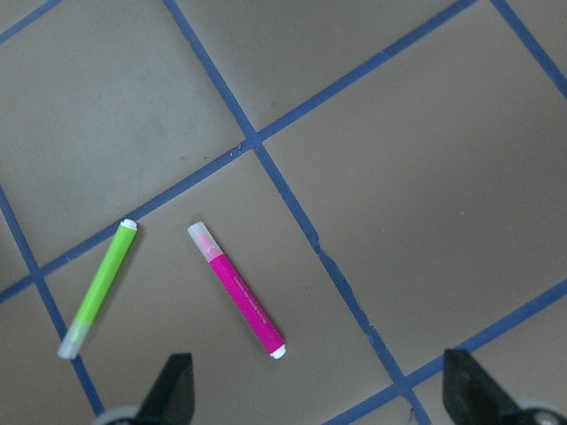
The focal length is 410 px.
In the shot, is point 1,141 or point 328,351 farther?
point 1,141

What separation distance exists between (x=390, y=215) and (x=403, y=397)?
0.478 ft

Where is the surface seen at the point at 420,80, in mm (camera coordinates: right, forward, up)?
(116, 353, 114)

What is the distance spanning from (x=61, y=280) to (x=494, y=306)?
0.376 metres

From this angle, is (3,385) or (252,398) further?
(3,385)

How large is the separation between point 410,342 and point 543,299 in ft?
0.354

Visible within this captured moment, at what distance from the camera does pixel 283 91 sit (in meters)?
0.370

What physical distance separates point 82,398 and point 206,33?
0.351m

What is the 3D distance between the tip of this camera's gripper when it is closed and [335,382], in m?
0.195

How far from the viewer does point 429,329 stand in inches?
12.99

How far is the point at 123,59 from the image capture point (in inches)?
15.61

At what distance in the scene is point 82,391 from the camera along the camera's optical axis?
1.197ft

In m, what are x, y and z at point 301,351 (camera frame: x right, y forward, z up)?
(0.014, 0.342, -0.116)

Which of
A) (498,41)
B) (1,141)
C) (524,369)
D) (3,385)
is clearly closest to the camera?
(524,369)

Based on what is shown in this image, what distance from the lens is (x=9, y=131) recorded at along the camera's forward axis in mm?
406

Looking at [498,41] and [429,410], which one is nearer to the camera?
[429,410]

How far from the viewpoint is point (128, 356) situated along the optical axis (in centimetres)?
36.3

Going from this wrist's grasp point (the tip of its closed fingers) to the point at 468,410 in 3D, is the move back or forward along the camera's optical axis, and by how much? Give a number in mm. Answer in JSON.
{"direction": "back", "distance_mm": 36}

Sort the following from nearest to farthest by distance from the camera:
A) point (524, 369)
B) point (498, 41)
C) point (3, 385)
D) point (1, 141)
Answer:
point (524, 369), point (498, 41), point (3, 385), point (1, 141)

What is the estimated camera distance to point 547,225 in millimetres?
326

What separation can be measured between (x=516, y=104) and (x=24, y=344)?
48.3 cm

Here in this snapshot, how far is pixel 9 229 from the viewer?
394 millimetres

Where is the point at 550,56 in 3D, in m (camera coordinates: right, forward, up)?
(0.220, 0.340, 0.130)

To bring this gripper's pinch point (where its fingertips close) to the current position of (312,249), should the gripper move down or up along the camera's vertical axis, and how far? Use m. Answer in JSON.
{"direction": "up", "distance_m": 0.026}

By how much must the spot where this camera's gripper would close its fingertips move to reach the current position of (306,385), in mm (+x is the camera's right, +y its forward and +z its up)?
(6, 178, -85)

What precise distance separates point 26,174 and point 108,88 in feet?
0.382

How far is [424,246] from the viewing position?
338 mm
